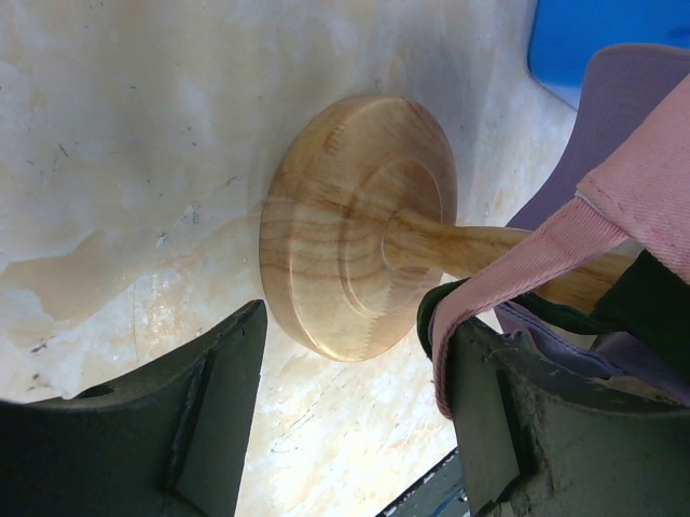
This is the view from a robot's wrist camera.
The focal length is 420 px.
What is the true 3D distance from point [27, 476] to point [277, 68] (cm)? Digits only.
17.6
For the log: distance between point [163, 220] and point [254, 180] (cm)? Digits only.
4.5
I need to know: is point [73, 240] over 8.3 centimetres from the camera? Answer yes or no.
Yes
depth from camera for point [347, 50]
I need it in cm. Digits only.
21.2
how far is it point [347, 50] to point [561, 477]
I need it in cm. Digits only.
20.6
